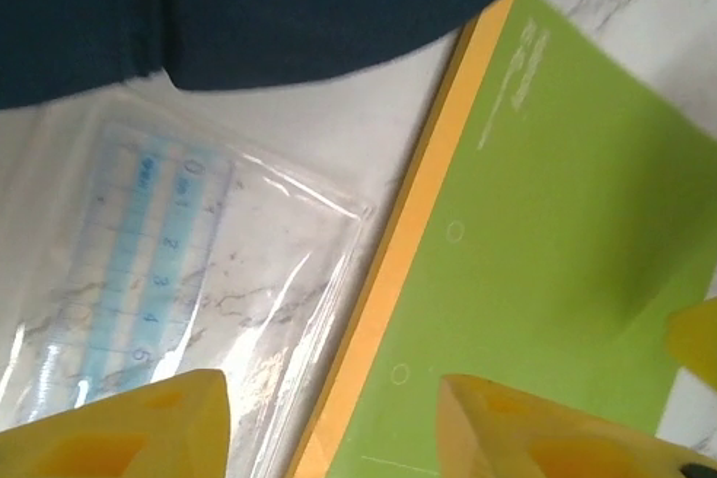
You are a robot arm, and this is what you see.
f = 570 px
From the camera's view, which way would the lime-green notebook have to be slid to move it toward the gripper, right or left?
Answer:
left
If this picture were projected onto a translucent screen, which side would the lime-green notebook be on for someone watching from behind it: right or left?
Answer:
left
